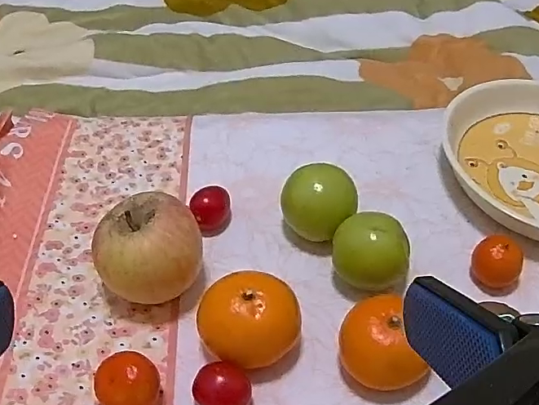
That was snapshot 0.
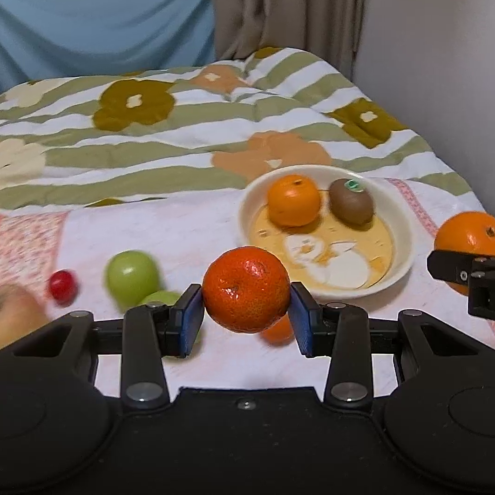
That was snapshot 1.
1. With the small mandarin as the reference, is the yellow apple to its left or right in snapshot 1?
left
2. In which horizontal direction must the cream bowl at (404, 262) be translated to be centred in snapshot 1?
left
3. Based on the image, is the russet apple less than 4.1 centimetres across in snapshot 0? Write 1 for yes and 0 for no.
0
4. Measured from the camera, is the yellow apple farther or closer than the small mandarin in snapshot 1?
farther
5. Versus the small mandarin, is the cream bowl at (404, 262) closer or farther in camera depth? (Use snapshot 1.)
farther
